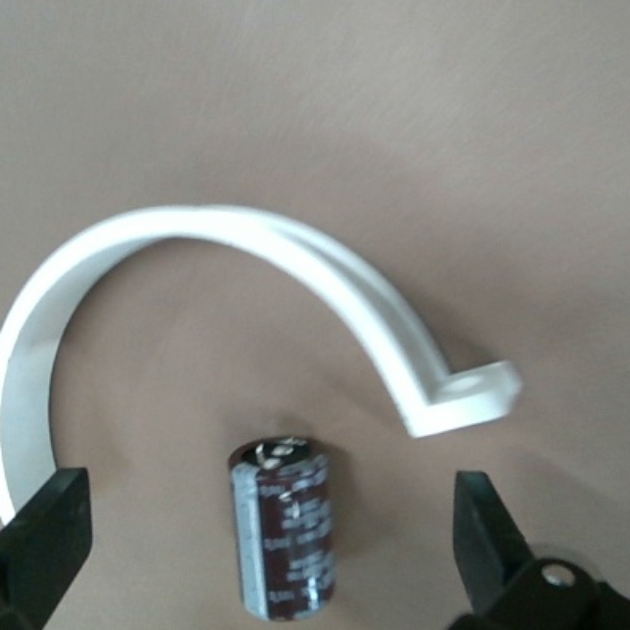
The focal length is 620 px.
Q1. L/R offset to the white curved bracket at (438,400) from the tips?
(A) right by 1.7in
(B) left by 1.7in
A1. (A)

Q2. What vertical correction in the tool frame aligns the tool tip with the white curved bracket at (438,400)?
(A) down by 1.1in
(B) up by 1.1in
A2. (B)

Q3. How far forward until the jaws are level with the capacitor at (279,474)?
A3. 0.7in

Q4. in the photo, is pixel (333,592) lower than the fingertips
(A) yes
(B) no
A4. (A)

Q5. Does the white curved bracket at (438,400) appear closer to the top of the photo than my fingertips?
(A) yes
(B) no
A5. (A)

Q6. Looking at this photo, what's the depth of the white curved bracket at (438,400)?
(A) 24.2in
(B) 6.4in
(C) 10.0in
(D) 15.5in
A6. (B)

